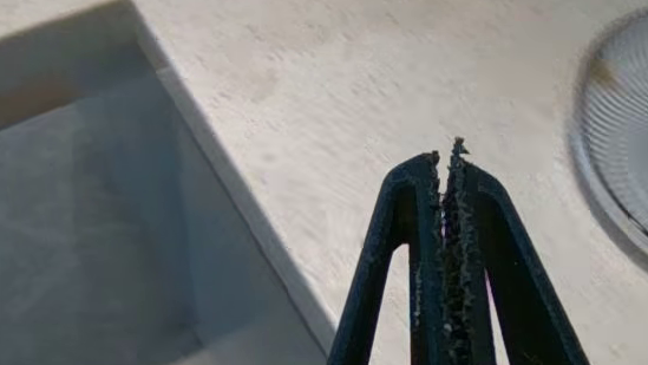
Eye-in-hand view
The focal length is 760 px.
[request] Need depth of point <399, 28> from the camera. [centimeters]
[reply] Looks like 43.9 cm.
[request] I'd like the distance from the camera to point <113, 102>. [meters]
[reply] That's 0.452 m.
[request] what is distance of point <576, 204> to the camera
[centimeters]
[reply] I'd say 38.3 cm.
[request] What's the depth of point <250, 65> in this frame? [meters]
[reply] 0.417 m.
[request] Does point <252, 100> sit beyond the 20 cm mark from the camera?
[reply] Yes
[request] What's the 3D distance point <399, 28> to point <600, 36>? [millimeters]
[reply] About 121 mm, straight-line.
